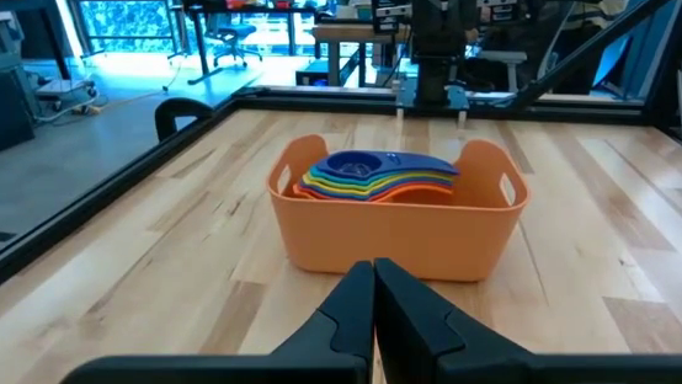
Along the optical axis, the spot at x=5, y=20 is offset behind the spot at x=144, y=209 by 272 centimeters.
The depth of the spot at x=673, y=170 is 56 centimeters.
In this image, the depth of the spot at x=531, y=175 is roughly 53 centimeters.
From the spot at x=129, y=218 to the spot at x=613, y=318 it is 47 centimeters.
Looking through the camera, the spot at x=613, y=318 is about 30 centimeters away.
